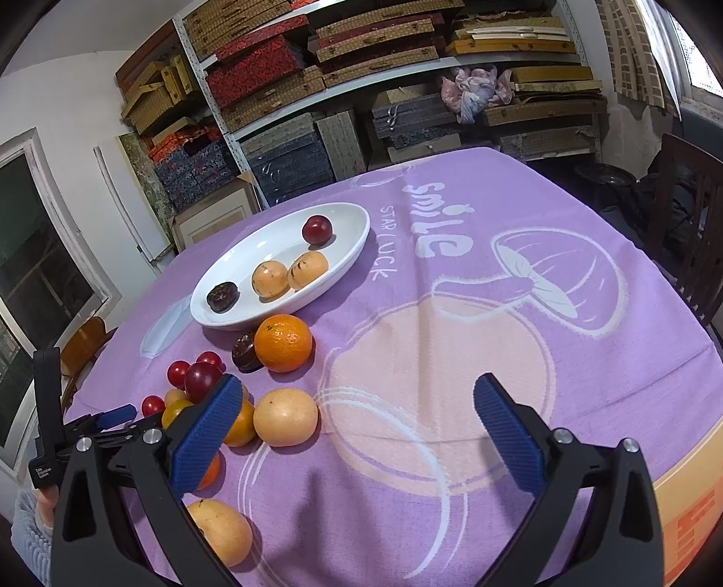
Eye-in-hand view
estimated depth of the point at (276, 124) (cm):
117
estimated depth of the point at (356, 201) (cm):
49
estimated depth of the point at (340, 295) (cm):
28
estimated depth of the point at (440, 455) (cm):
13
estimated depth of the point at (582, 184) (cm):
94
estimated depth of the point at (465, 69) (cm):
92
